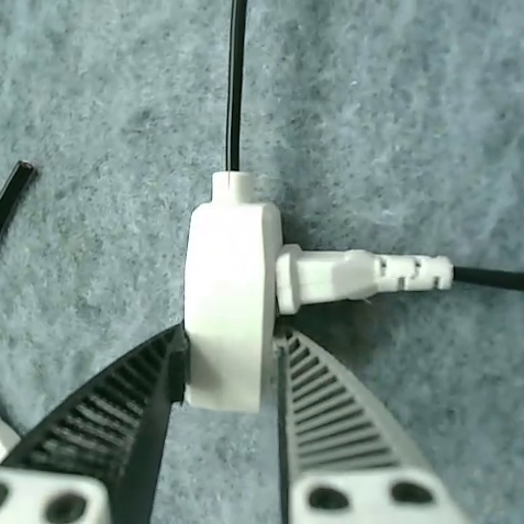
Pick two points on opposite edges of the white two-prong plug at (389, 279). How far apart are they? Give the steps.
Real span: about 3.7 cm
Endpoints: (277, 279), (452, 279)
Span in pixels = 452 - 277 = 175 px
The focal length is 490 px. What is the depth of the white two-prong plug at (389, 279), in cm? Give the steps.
Depth = focal length * real span / span in pixels = 490 * 3.7 / 175 = 10.4 cm
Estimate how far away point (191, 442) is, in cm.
15.1
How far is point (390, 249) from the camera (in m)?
0.12
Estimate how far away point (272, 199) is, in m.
0.13
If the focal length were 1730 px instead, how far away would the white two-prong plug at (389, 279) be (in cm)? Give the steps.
Depth = focal length * real span / span in pixels = 1730 * 3.7 / 175 = 36.6 cm
